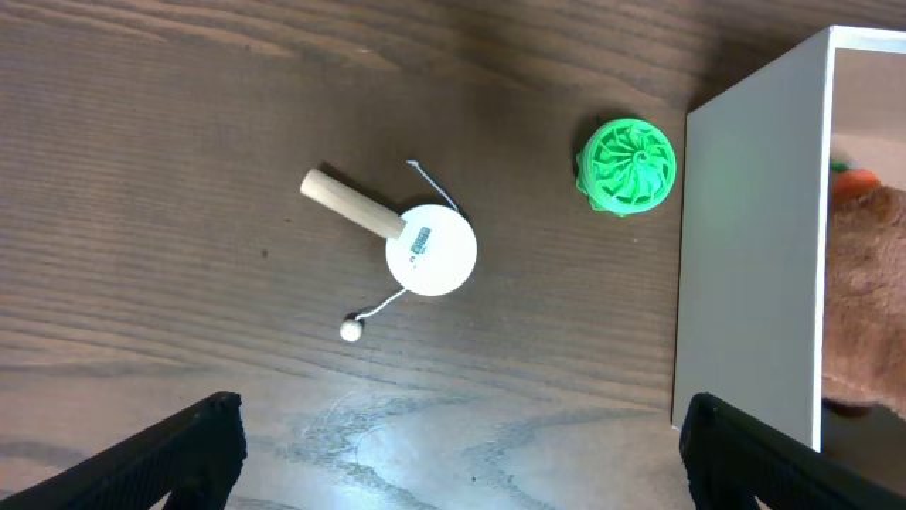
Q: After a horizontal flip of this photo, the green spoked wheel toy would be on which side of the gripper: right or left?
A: left
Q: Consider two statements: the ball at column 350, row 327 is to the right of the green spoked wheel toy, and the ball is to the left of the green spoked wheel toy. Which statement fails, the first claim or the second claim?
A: the first claim
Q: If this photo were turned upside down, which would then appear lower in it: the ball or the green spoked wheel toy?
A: the green spoked wheel toy
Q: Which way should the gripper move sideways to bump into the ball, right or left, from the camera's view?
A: left
